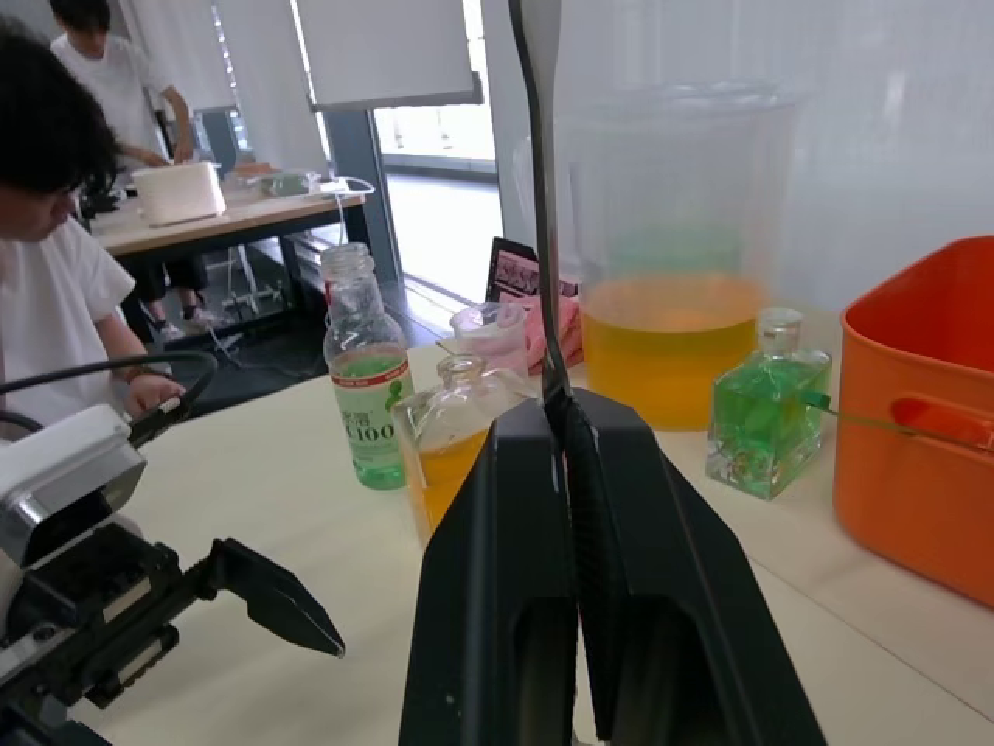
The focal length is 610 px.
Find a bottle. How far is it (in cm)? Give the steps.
Pixel: (764, 434)
Edges: (755, 494), (782, 308)
Size in the image = √((782 − 755)² + (494 − 308)²) = 188 px
Physical size ≈ 14.1 cm
Depth = focal length × physical size ÷ size in the image = 610 × 14.1 ÷ 188 = 45.8 cm
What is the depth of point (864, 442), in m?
0.36
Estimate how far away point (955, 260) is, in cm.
47.8
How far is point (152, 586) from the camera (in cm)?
24.9
